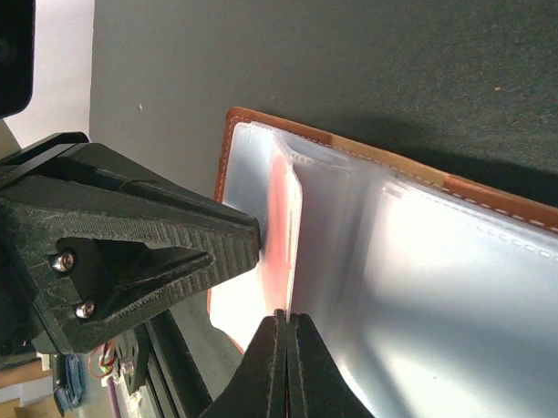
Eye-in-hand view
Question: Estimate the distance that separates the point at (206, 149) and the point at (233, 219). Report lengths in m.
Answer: around 0.073 meters

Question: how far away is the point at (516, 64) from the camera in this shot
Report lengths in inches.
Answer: around 2.8 inches

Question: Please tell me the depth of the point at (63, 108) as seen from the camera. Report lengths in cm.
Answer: around 53.1 centimeters

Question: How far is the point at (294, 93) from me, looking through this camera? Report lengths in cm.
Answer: around 12.6 centimeters

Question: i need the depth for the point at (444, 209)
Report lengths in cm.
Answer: around 7.9 centimeters

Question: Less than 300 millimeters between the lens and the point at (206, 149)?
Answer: yes

